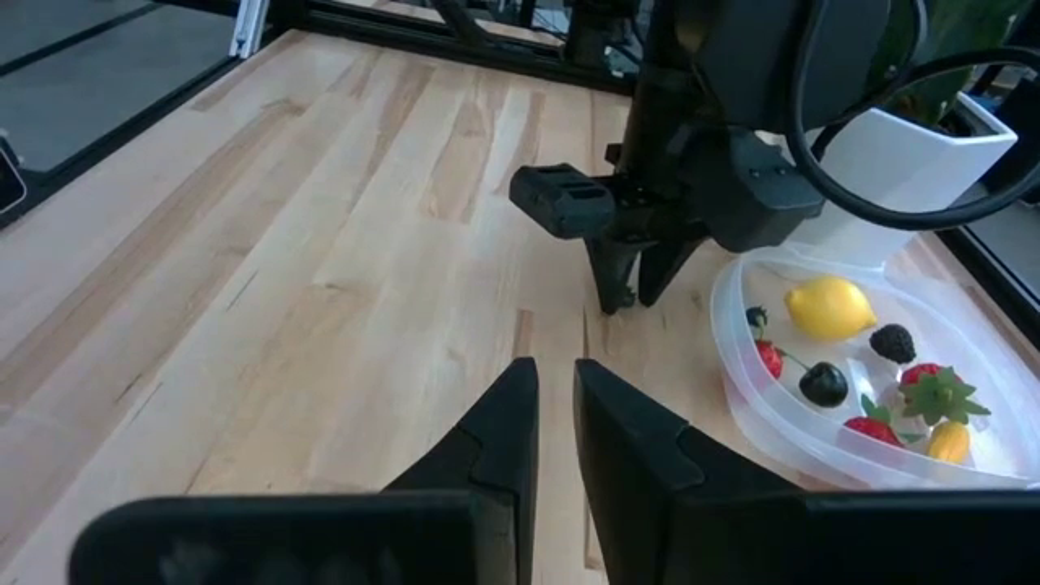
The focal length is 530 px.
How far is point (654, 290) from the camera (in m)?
0.347
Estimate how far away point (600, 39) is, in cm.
63.3
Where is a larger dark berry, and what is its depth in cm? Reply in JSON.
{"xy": [824, 387], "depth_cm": 31.1}
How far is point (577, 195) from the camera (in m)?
0.248
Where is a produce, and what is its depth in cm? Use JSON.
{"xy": [951, 437], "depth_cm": 28.8}
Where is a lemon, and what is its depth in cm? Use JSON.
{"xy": [829, 306], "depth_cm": 35.0}
